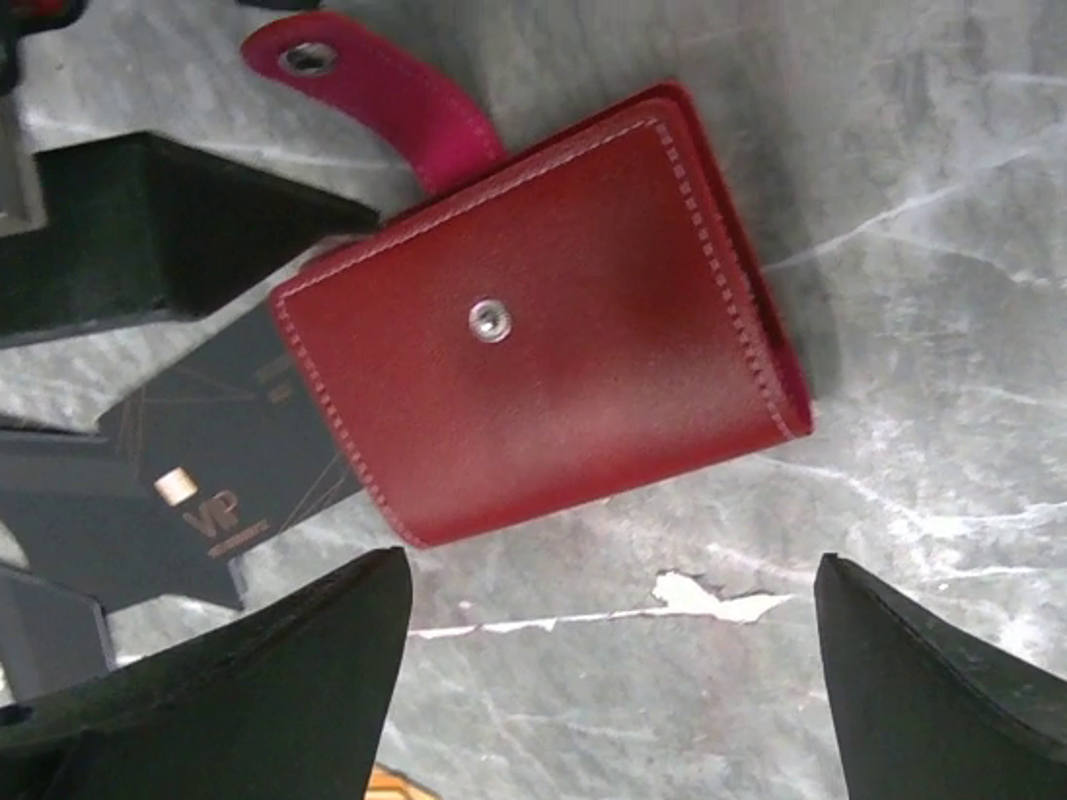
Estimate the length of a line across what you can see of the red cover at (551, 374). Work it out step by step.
Actual size: about 7.1 cm
Opposite edges: (473, 186), (601, 495)
Apparent size = sqrt((601 - 473)^2 + (495 - 186)^2) = 334 px
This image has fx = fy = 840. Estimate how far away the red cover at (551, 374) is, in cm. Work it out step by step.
Distance = focal length * actual size / apparent size = 840 * 7.1 / 334 = 17.9 cm
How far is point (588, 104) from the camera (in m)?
0.172
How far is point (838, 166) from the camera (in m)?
0.165
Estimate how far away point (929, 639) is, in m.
0.100
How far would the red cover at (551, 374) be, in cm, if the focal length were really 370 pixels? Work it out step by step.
Distance = focal length * actual size / apparent size = 370 * 7.1 / 334 = 7.9 cm
